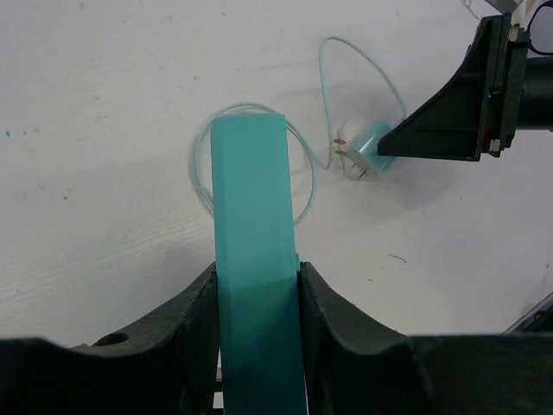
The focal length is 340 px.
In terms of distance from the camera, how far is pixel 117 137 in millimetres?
281

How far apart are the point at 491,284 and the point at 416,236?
124mm

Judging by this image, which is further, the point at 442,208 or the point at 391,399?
the point at 442,208

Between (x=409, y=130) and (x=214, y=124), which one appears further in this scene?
(x=409, y=130)

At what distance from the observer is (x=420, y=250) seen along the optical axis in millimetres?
378

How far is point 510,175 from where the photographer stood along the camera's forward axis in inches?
18.72

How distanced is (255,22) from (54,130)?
9.11 inches

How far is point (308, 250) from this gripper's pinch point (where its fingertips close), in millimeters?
179

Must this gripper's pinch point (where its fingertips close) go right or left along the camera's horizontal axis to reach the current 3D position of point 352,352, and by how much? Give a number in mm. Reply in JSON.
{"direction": "right", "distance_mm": 19}

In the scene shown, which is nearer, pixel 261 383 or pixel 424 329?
pixel 261 383

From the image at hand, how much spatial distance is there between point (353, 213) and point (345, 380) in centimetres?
30.8

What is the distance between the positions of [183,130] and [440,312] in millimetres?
327

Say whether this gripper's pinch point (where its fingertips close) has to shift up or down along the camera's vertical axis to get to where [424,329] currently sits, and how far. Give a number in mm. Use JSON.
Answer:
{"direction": "down", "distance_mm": 102}

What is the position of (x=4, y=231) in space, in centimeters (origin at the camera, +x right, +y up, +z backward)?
(-19.6, -1.5, -23.6)

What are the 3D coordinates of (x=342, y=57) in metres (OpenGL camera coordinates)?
(0.073, 0.184, -0.403)

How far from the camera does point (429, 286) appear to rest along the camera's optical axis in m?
0.370

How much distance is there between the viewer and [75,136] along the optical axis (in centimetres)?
26.9

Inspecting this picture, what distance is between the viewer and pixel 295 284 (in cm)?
12.3

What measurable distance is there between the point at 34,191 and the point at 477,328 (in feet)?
1.492

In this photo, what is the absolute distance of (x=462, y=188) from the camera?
430 millimetres

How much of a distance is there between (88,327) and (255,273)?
0.187m

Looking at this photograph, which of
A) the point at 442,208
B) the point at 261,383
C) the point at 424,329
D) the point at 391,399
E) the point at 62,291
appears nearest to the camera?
the point at 391,399

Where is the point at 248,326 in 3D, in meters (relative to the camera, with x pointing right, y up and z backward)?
(-0.012, -0.041, -0.119)

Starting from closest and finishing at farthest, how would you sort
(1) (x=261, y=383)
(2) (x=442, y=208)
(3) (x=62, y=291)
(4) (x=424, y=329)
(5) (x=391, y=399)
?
(5) (x=391, y=399) < (1) (x=261, y=383) < (3) (x=62, y=291) < (4) (x=424, y=329) < (2) (x=442, y=208)

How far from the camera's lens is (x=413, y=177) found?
40.1cm

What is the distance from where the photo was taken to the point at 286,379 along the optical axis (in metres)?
0.117

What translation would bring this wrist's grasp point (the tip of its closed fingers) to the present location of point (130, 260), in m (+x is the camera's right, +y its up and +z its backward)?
(-0.111, -0.015, -0.114)
